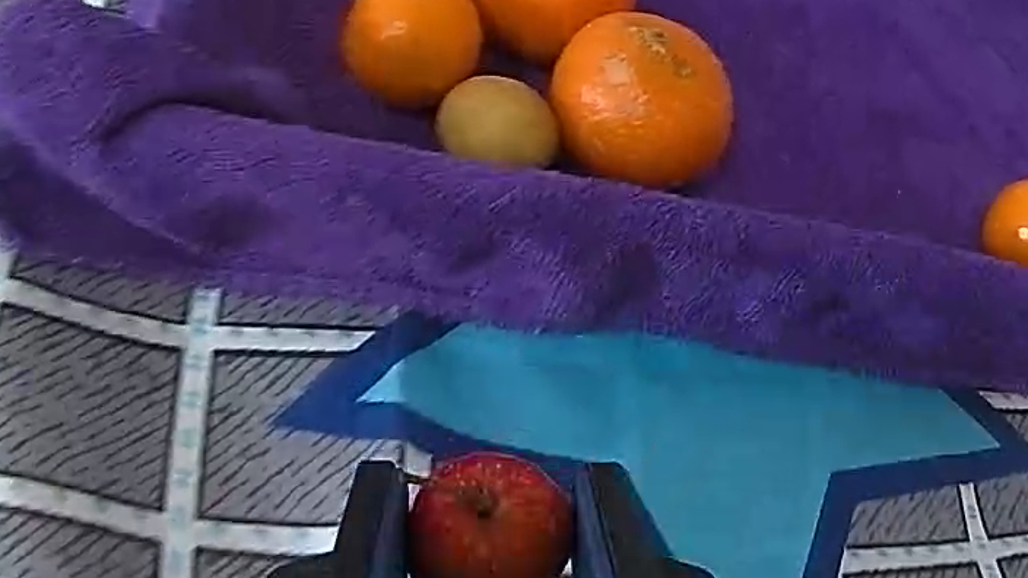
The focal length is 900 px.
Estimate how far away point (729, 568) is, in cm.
16.3
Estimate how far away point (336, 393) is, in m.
0.17
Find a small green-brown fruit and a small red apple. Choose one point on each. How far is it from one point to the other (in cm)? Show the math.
Small green-brown fruit: at (497, 123), depth ≈ 18.4 cm
Small red apple: at (488, 539), depth ≈ 10.7 cm
Gap in the image plane ≈ 6.3 cm
Depth gap = 18.4 - 10.7 = 7.7 cm
Straight-line distance = √(gap in the image plane² + depth gap²) = √(6.3² + 7.7²) = 9.9 cm
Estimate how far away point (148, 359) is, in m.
0.16
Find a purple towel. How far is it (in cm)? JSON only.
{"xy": [793, 9], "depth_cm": 27.0}
